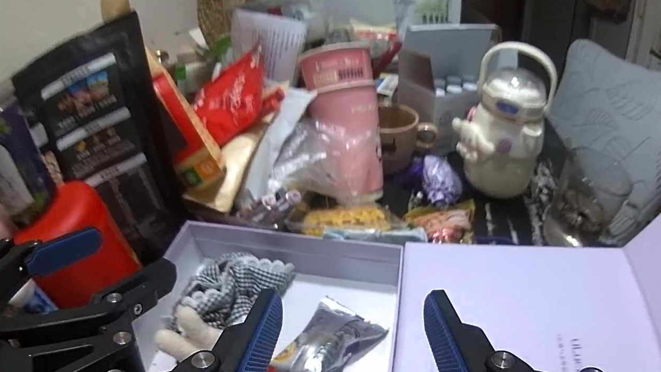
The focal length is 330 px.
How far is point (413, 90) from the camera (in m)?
0.436
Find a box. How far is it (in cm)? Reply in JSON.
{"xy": [440, 51], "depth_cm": 44.3}
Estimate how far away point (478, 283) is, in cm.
23.3
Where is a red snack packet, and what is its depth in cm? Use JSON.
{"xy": [229, 103], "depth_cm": 38.1}
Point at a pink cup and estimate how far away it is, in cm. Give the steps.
Location: (349, 108)
Edge pixels: (341, 84), (350, 198)
Size in the image = √((350 − 341)² + (198 − 84)²) = 114 px
True size ≈ 11.9 cm
Depth = focal length × true size ÷ size in the image = 330 × 11.9 ÷ 114 = 34.4 cm
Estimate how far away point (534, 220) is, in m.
0.374
